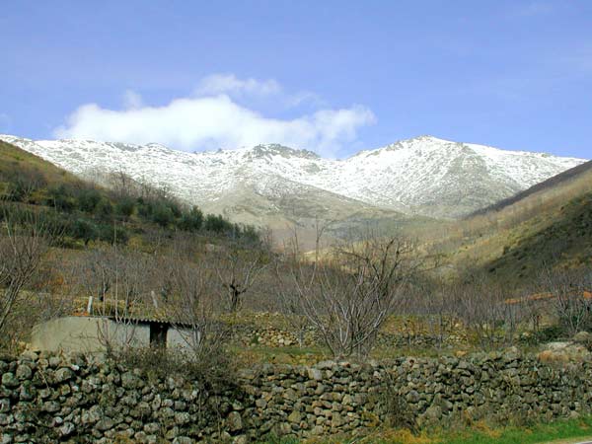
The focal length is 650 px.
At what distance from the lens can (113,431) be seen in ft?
38.5

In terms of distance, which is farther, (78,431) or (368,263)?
(368,263)

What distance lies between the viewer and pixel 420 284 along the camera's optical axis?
43.0 meters

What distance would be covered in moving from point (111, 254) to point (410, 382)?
80.1 feet

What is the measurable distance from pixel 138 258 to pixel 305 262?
36.2 feet

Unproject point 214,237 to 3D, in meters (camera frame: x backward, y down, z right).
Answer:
(-63.12, 1.50, -7.96)

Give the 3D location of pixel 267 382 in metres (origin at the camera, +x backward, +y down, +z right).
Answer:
(-14.41, 3.58, -0.63)

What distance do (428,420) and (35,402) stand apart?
985 cm

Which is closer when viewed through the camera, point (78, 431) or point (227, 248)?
point (78, 431)

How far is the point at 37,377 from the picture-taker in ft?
36.3

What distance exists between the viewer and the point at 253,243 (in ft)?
207

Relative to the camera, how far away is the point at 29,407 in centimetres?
1083

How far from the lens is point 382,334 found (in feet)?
107

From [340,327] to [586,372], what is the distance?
932 centimetres

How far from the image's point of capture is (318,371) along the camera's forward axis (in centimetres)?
1525

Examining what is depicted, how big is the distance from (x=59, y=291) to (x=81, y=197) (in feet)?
149

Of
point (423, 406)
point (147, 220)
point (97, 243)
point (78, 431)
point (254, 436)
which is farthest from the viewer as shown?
point (147, 220)

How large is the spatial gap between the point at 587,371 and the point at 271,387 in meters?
12.6

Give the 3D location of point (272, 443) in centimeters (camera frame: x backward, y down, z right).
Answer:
(-1378, 473, -49)

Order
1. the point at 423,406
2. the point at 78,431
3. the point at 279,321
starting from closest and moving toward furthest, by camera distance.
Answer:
1. the point at 78,431
2. the point at 423,406
3. the point at 279,321

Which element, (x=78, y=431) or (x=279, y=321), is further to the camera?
(x=279, y=321)

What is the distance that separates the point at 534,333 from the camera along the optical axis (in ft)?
121

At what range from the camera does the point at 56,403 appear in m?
11.1
